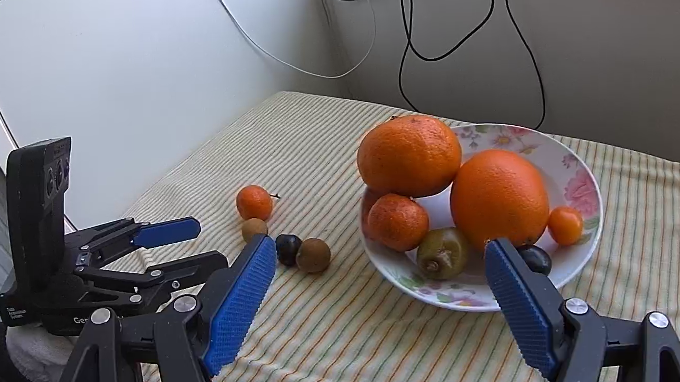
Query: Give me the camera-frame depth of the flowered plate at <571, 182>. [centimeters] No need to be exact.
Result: Estimated at 21 centimeters.
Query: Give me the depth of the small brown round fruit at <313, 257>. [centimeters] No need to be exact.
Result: Estimated at 23 centimeters.
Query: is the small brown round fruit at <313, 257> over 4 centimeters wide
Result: no
